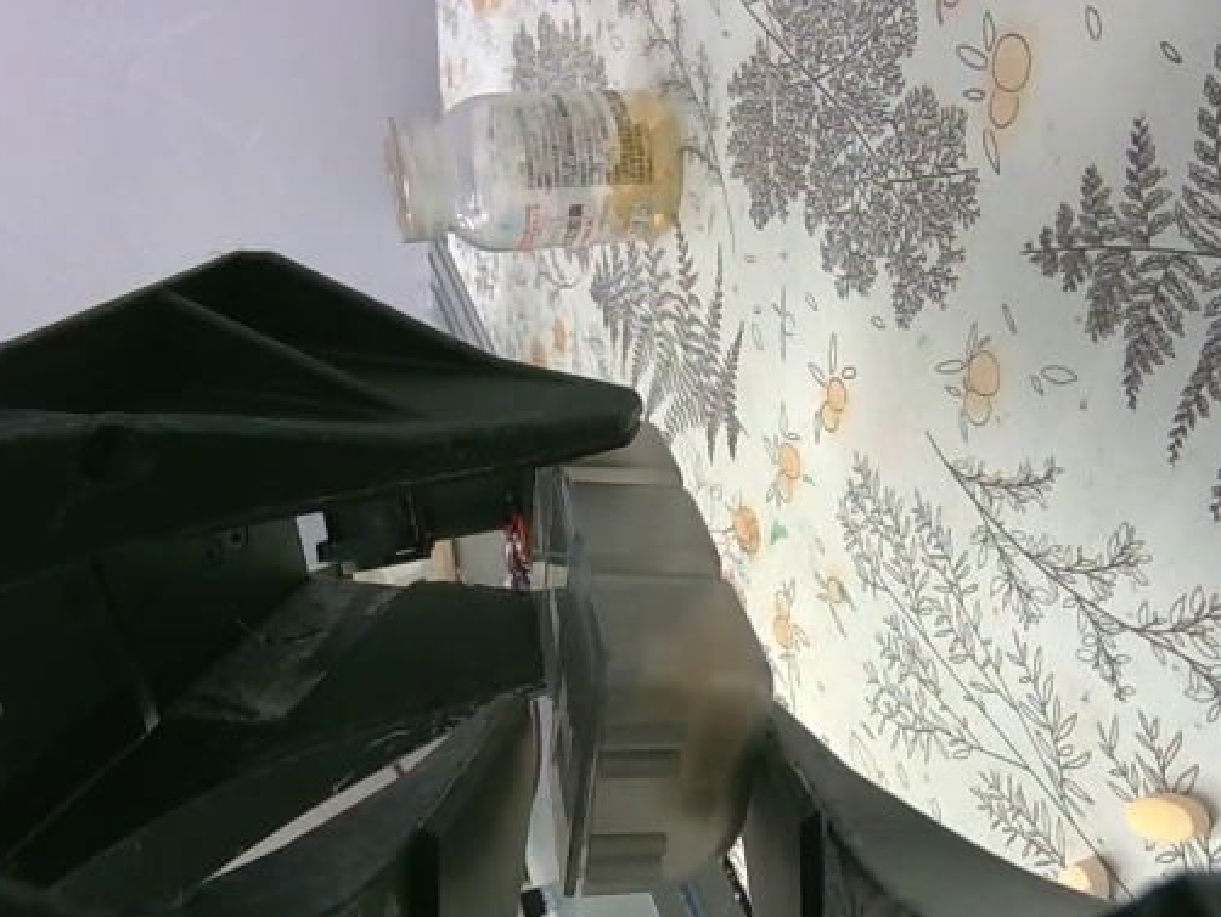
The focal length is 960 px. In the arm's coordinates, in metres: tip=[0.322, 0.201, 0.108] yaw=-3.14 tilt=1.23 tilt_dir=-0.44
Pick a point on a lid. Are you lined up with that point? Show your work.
Lid: pixel (417, 147)
Where the gripper would land, going straight down: (1126, 606)
Offset right in the image ≈ -0.218 m
Offset up in the image ≈ 0.079 m
Image right, in the arm's axes = (cos(yaw), sin(yaw)) = (cos(-3.14), sin(-3.14)) = (-1.000, -0.002)
Image up, in the arm's axes = (-sin(yaw), cos(yaw)) = (0.002, -1.000)
Move = offset right * image right + offset up * image up = -0.218 * (-1.000, -0.002) + 0.079 * (0.002, -1.000) = (0.218, -0.079) m
Goal = tip + move = (0.322, 0.201) + (0.218, -0.079) = (0.540, 0.122) m
Length of the move = sqrt(0.218^2 + (-0.079)^2) = 0.232 m
Lined up (within 0.02 m)? 0.232 >= 0.02, so no
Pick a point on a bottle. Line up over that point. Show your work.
Bottle: pixel (519, 171)
Where the gripper would land, going straight down: (1126, 606)
Offset right in the image ≈ -0.212 m
Offset up in the image ≈ 0.071 m
Image right, in the arm's axes = (cos(yaw), sin(yaw)) = (cos(-3.14), sin(-3.14)) = (-1.000, -0.002)
Image up, in the arm's axes = (-sin(yaw), cos(yaw)) = (0.002, -1.000)
Move = offset right * image right + offset up * image up = -0.212 * (-1.000, -0.002) + 0.071 * (0.002, -1.000) = (0.212, -0.071) m
Goal = tip + move = (0.322, 0.201) + (0.212, -0.071) = (0.534, 0.130) m
Length of the move = sqrt(0.212^2 + (-0.071)^2) = 0.224 m
Lined up already (within 0.02 m)? 0.224 >= 0.02, so no
